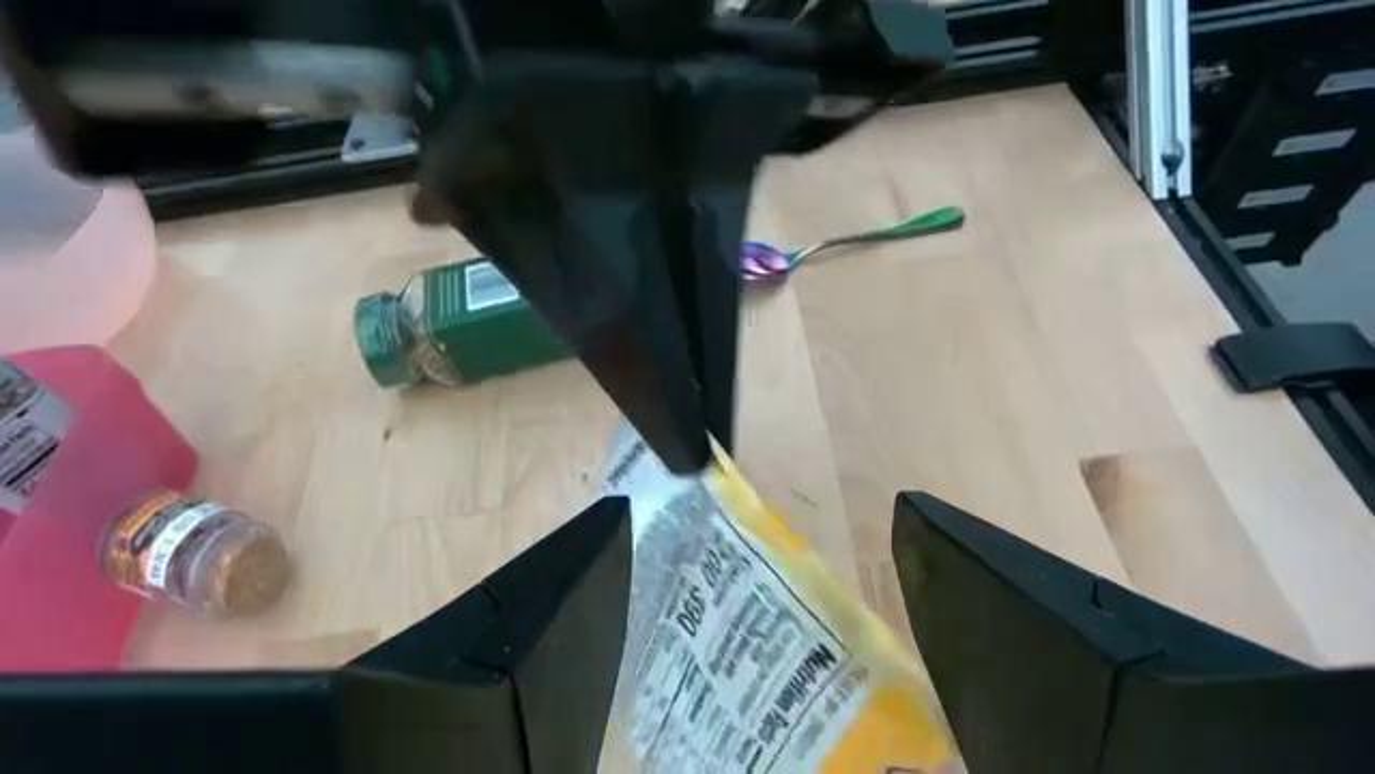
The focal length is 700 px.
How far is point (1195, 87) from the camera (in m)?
0.418
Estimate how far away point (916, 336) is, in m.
0.318
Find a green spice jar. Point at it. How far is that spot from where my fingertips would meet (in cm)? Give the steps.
Where the fingertips would meet: at (757, 515), depth: about 11.0 cm
Green spice jar: at (456, 317), depth: about 30.1 cm
Ahead = object depth - fingertip depth = 30.1 - 11.0 = 19.1 cm
Right of the fingertips: about -11.3 cm
Down from the fingertips: about -5.2 cm
Straight-line distance = sqrt(ahead^2 + right^2 + down^2) = sqrt(19.1^2 + (-11.3)^2 + (-5.2)^2) = 22.8 cm
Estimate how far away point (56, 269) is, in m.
0.332
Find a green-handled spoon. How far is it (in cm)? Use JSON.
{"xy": [929, 222], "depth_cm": 35.7}
